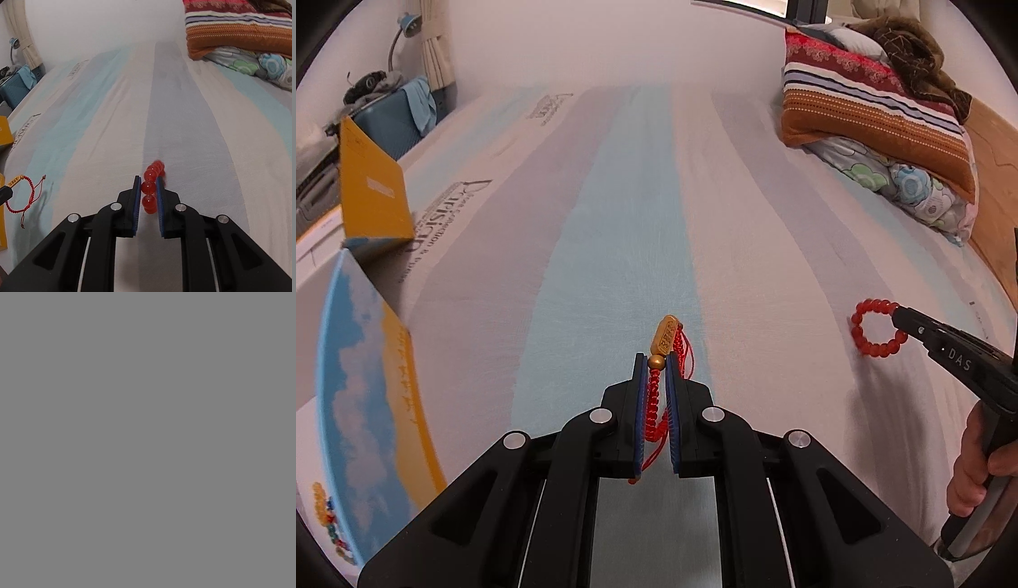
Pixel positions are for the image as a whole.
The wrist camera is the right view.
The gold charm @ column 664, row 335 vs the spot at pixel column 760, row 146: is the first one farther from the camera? No
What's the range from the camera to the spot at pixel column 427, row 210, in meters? 0.337 m or so.
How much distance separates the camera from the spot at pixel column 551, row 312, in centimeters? The camera is 23.1 cm from the spot at pixel column 551, row 312.
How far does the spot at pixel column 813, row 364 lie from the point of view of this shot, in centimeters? Around 21.7 cm.
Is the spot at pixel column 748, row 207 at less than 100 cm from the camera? Yes
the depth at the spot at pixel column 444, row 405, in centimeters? Approximately 16.5 cm.
